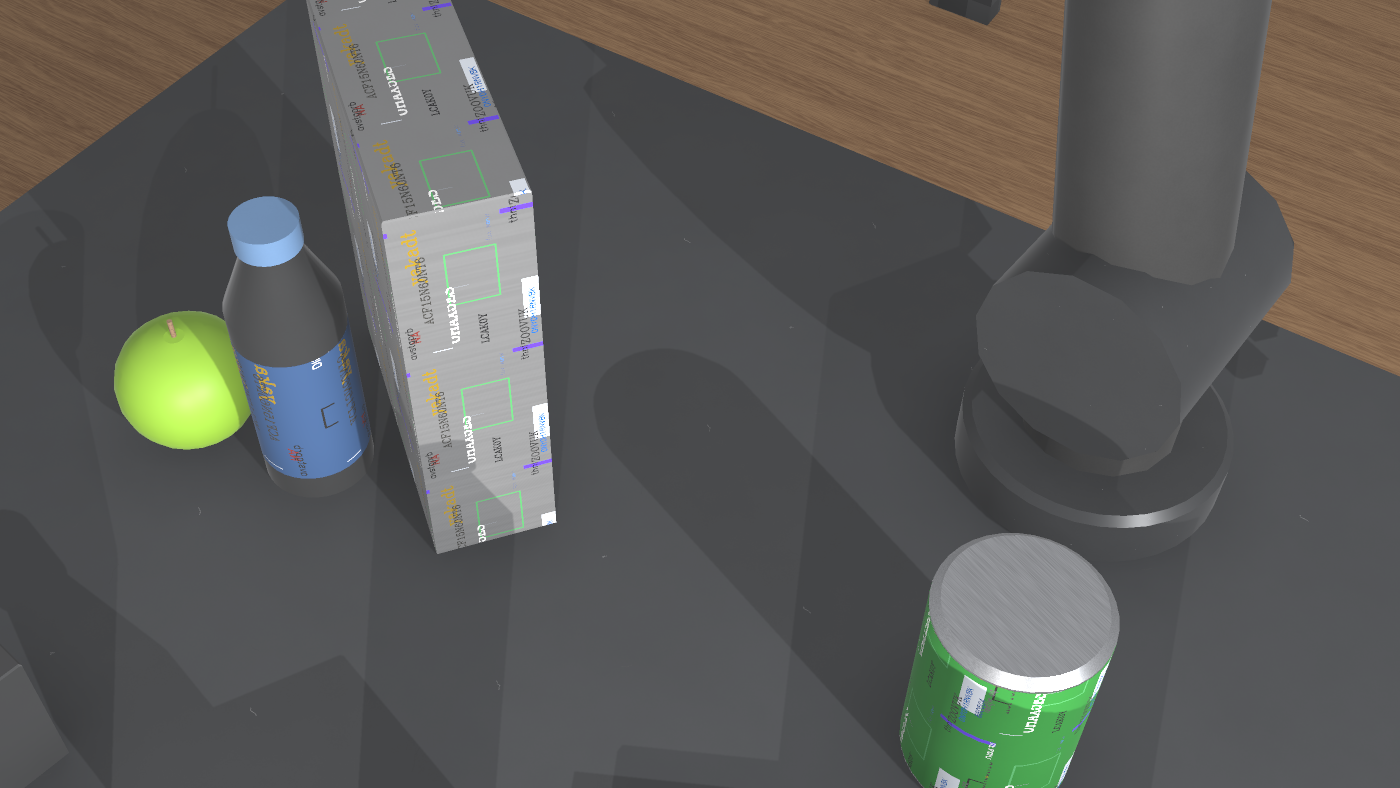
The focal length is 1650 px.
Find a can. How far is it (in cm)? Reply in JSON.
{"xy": [1006, 664], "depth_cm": 62.1}
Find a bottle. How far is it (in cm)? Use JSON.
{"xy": [295, 353], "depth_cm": 72.7}
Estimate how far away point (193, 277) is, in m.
0.900
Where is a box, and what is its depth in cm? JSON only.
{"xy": [442, 261], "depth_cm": 64.6}
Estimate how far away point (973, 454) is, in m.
0.795
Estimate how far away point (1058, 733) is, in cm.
64.8
